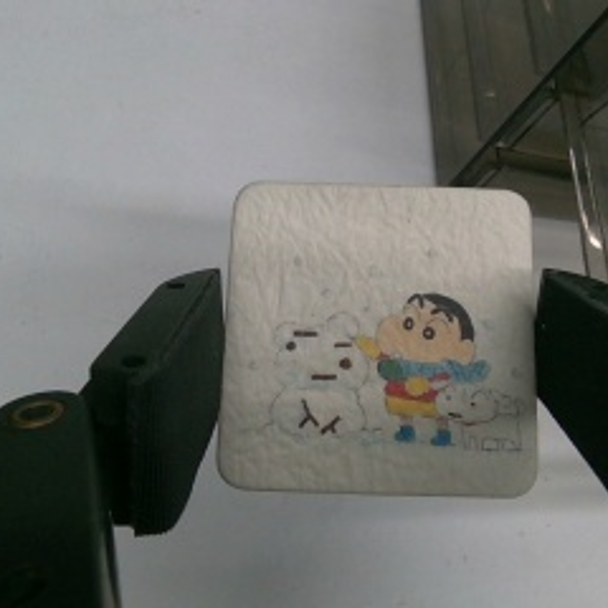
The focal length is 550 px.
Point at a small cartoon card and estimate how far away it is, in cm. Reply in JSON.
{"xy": [381, 376], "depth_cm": 9.0}
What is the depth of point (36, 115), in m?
0.189
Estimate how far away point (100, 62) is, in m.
0.203
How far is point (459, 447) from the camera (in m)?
0.088
